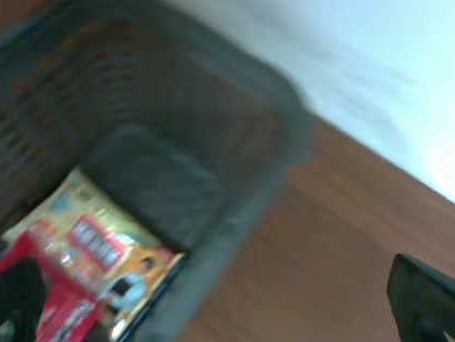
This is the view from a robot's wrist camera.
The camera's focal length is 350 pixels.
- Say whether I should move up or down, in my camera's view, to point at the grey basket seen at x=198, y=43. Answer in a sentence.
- It's up.
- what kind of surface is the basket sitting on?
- brown wood-look surface
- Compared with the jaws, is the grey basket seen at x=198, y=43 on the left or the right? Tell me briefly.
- Left, that's it.
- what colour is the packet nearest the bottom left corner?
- red
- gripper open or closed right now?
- open
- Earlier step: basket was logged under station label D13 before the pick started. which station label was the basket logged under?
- The basket was logged under station label D13.
